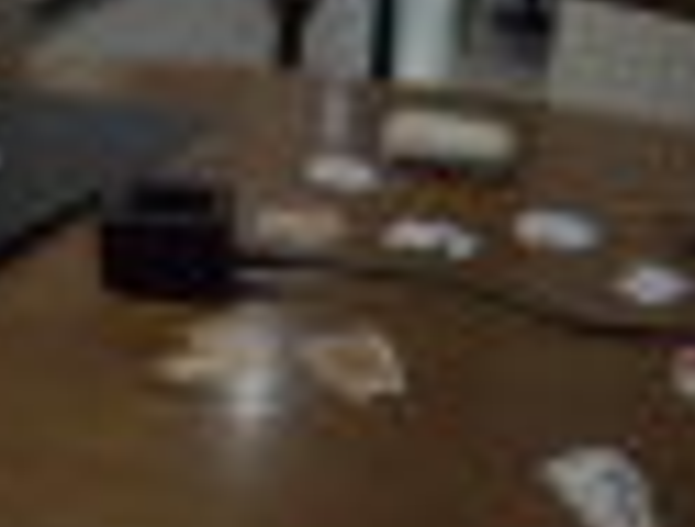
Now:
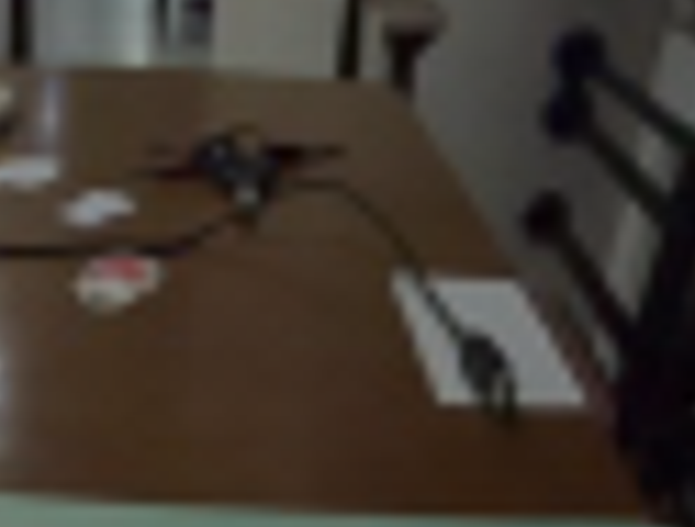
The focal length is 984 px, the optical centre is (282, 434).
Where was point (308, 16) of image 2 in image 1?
[673, 55]
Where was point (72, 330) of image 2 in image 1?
[684, 436]
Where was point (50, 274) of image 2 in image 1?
[642, 363]
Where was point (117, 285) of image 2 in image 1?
out of view
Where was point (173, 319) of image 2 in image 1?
out of view
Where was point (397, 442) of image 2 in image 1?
out of view
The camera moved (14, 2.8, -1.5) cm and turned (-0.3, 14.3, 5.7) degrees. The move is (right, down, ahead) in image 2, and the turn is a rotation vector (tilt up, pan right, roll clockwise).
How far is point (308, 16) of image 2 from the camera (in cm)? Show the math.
In image 1: (673, 55)
Lens distortion: too large to triangulate
Depth ≈ 166.4 cm
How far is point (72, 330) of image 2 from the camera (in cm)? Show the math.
In image 1: (684, 436)
Lens distortion: too large to triangulate
Depth ≈ 36.7 cm
